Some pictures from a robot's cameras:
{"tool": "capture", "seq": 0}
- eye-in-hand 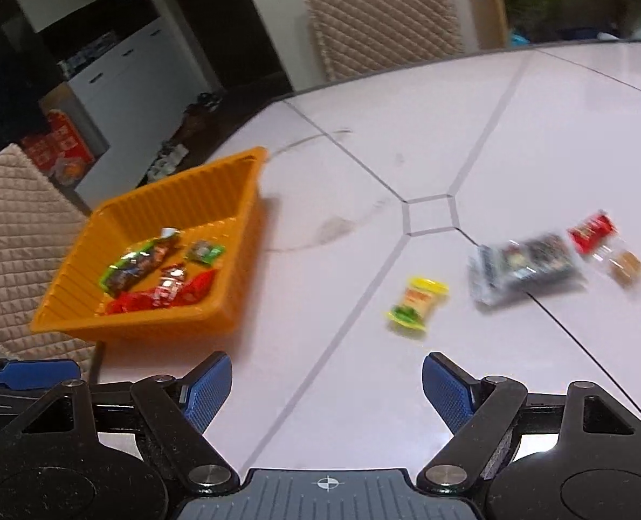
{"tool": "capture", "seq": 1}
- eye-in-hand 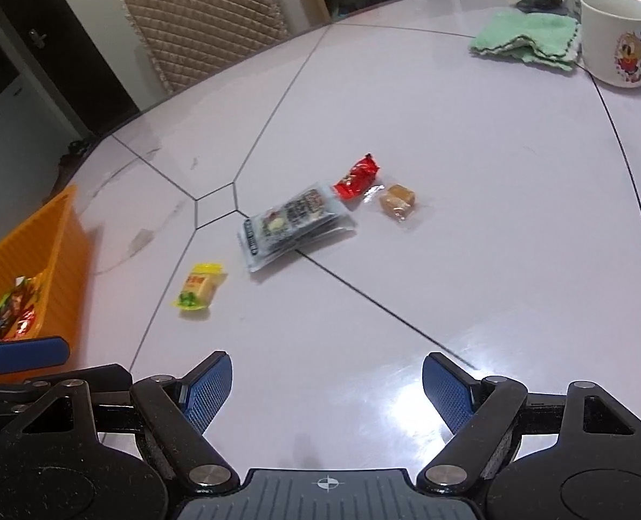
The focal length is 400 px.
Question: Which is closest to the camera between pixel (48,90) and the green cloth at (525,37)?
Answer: The green cloth at (525,37).

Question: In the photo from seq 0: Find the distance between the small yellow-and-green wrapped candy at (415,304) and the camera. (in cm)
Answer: 28.6 cm.

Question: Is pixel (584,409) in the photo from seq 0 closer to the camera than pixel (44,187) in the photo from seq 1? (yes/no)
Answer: Yes.

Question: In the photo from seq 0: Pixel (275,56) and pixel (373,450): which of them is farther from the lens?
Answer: Pixel (275,56).

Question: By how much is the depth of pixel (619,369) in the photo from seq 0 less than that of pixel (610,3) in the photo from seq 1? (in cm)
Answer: 6.1 cm.

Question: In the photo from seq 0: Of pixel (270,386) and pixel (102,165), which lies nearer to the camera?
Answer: Pixel (270,386).

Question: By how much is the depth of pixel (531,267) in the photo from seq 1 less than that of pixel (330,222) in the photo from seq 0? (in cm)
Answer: 16.7 cm.

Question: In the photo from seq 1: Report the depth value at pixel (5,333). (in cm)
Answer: 39.8 cm.

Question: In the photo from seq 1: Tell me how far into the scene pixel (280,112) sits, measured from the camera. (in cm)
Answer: 45.5 cm.

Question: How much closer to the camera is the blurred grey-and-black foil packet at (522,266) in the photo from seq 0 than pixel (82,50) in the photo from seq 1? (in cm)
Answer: 209.3 cm.

